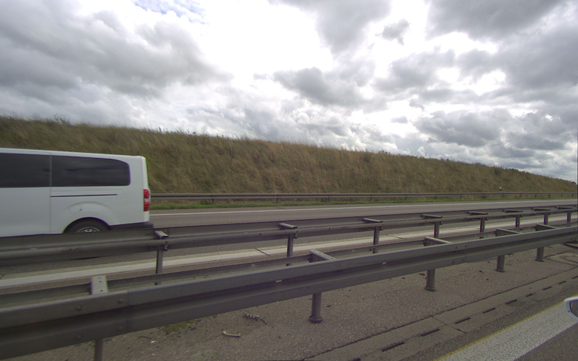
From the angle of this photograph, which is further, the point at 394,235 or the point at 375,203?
the point at 375,203

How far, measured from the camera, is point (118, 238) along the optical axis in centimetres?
393

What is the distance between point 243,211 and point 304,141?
2992 cm

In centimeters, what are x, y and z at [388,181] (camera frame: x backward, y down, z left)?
(-3475, -9, -1137)

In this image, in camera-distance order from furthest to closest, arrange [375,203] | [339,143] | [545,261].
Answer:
1. [339,143]
2. [375,203]
3. [545,261]

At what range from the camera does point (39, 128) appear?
21.6 m

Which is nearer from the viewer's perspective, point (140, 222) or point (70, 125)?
point (140, 222)

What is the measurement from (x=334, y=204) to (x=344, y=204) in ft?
2.74

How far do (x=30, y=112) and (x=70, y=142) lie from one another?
535 cm

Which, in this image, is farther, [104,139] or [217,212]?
[104,139]

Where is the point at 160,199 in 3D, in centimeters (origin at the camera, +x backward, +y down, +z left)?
(-585, 32, 257)

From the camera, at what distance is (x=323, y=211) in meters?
13.8

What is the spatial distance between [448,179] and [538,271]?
39.0m

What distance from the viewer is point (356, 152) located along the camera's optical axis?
37801 millimetres

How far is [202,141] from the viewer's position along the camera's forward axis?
2804cm

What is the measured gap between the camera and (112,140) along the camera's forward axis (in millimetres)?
23348

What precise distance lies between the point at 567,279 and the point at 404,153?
43.6 m

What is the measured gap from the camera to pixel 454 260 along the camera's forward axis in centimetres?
392

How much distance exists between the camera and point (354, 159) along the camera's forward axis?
3661 cm

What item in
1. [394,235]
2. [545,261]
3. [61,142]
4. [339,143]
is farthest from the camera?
[339,143]

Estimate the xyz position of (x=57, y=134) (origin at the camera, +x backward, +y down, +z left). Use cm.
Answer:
(-2177, -344, 1721)

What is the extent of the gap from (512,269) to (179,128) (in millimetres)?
28675

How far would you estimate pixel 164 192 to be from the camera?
5.89 metres
